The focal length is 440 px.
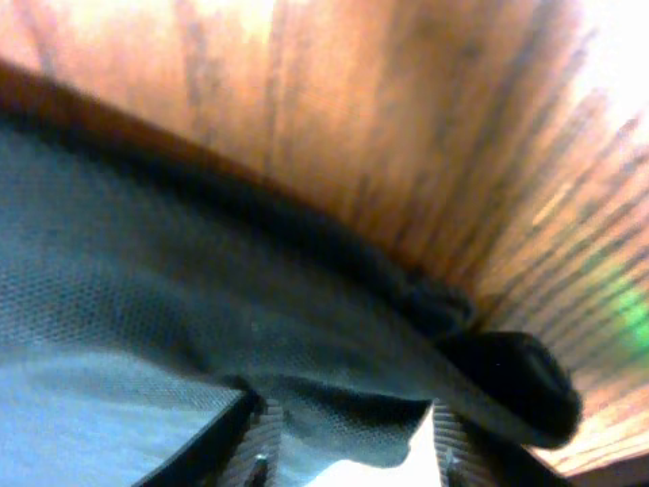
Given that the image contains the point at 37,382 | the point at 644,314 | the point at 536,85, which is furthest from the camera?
the point at 37,382

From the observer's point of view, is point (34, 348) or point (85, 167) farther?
point (34, 348)

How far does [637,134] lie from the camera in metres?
0.040

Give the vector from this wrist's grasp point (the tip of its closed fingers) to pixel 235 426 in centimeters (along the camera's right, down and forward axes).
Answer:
(-2.1, -0.5, -2.4)

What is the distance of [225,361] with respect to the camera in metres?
0.078

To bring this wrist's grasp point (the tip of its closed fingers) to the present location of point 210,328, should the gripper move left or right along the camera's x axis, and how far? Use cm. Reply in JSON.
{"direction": "left", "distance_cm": 2.5}

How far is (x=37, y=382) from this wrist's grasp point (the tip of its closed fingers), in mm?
70

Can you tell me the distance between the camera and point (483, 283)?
0.202 feet

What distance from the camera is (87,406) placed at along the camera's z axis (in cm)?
11.4

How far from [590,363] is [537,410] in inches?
0.52

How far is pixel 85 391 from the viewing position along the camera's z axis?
0.104 metres

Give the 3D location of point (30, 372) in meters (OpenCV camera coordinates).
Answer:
(-0.060, 0.027, 0.094)

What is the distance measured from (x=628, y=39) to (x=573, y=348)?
57 millimetres

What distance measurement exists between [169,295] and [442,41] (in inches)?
1.92

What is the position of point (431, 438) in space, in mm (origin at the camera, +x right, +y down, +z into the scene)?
(31, 56, 123)

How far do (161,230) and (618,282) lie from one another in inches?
2.38

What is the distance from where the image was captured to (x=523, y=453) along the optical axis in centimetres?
5.9

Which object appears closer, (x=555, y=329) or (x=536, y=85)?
(x=536, y=85)

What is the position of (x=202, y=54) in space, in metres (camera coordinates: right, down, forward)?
(-0.010, -0.016, 0.038)

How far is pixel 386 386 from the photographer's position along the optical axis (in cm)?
7.4

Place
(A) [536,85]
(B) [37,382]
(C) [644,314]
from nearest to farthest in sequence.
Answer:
(A) [536,85]
(C) [644,314]
(B) [37,382]

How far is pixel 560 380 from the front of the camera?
0.264 ft

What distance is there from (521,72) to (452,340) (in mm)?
46

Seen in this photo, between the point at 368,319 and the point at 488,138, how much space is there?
0.096 feet

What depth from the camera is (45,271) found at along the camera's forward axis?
6.2 centimetres

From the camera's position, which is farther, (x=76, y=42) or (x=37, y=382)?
(x=37, y=382)
